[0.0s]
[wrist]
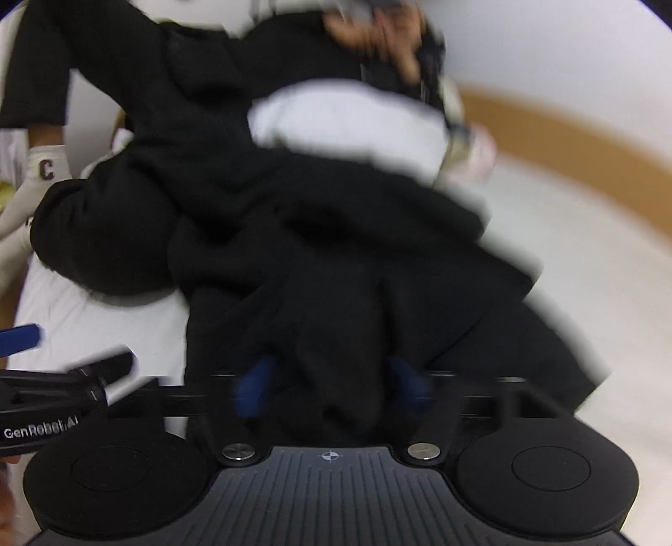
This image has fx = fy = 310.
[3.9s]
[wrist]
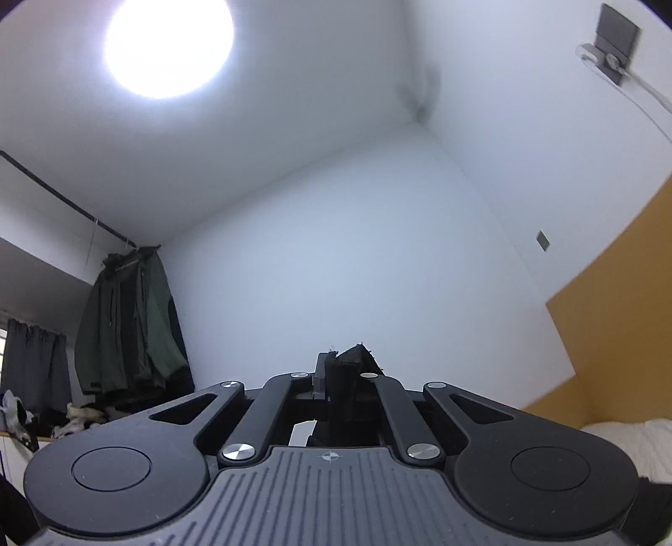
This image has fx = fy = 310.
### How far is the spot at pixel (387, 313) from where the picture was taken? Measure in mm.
1241 mm

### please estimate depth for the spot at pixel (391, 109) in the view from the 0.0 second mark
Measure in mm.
487 mm

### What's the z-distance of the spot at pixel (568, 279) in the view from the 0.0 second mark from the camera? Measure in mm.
298 mm

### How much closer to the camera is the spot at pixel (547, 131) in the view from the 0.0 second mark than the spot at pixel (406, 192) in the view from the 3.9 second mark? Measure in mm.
637 mm

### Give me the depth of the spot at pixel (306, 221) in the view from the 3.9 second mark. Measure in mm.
1392 mm

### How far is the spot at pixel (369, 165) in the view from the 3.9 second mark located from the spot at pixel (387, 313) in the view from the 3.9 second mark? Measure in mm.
697 mm

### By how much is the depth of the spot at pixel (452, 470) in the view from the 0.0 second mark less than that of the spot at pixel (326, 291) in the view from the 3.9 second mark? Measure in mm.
1266 mm

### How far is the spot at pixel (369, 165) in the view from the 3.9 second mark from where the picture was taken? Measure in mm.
1375 mm

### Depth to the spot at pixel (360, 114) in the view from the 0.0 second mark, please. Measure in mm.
448 mm

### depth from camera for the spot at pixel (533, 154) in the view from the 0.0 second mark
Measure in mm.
739 mm

